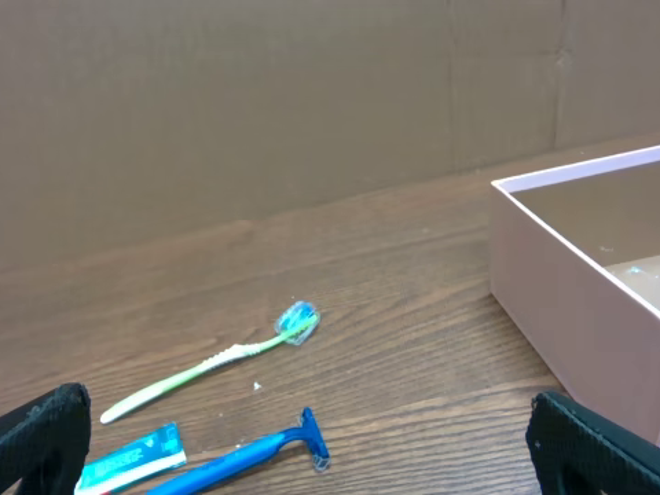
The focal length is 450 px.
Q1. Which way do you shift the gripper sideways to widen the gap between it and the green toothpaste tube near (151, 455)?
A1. right

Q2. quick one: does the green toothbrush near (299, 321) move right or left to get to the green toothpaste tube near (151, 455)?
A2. left

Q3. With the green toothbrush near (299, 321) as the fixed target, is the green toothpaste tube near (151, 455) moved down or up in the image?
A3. up

